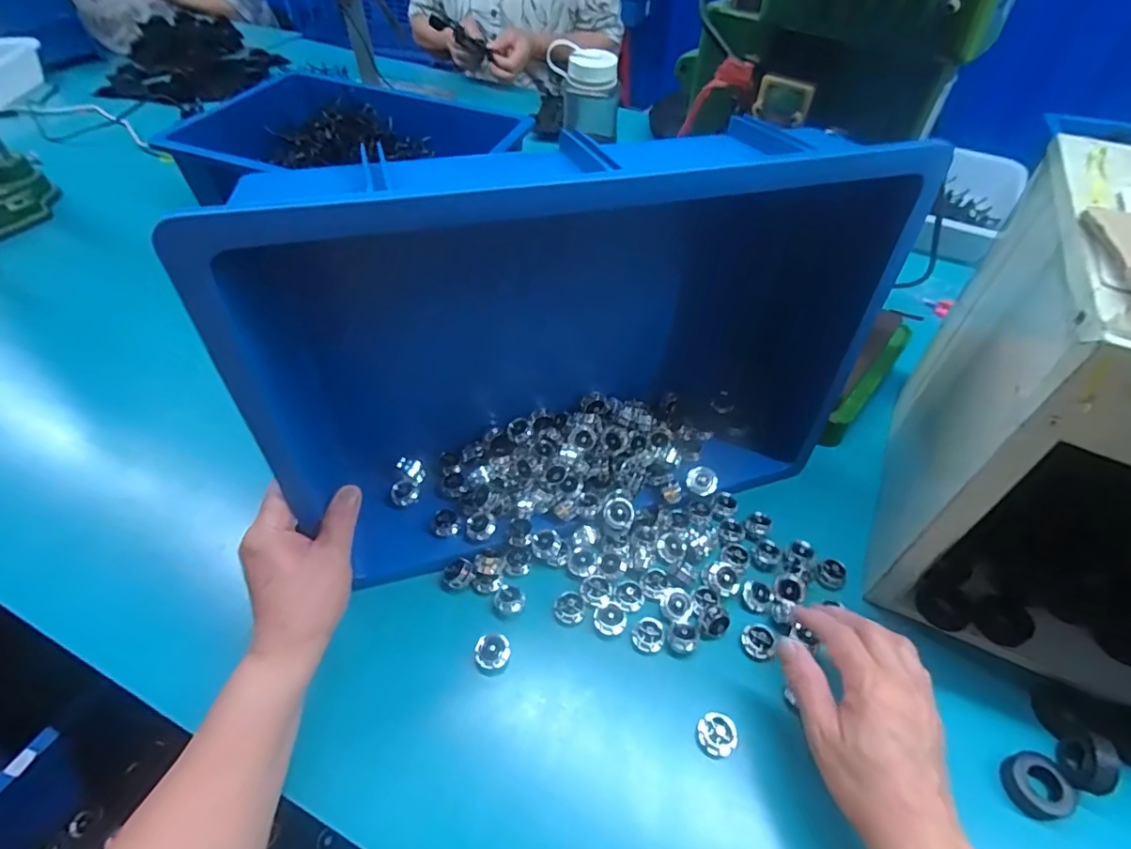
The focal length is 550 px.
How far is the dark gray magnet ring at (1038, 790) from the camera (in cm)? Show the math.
Edges: (1013, 754), (1063, 819)
True span ≈ 5.3 cm
Span in the image = √((1063 − 1013)² + (819 − 754)²) = 82 px
Depth = focal length × true span ÷ span in the image = 550 × 5.3 ÷ 82 = 35.5 cm
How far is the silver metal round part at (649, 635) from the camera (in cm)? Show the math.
Edges: (647, 616), (647, 654)
True span ≈ 2.9 cm
Span in the image = 654 − 616 = 38 px
Depth = focal length × true span ÷ span in the image = 550 × 2.9 ÷ 38 = 42.0 cm
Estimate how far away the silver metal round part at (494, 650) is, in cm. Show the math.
Edges: (492, 633), (492, 673)
True span ≈ 2.9 cm
Span in the image = 673 − 633 = 40 px
Depth = focal length × true span ÷ span in the image = 550 × 2.9 ÷ 40 = 39.9 cm
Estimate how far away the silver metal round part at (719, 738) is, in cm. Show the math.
Edges: (717, 712), (717, 758)
True span ≈ 3.2 cm
Span in the image = 758 − 712 = 46 px
Depth = focal length × true span ÷ span in the image = 550 × 3.2 ÷ 46 = 38.3 cm
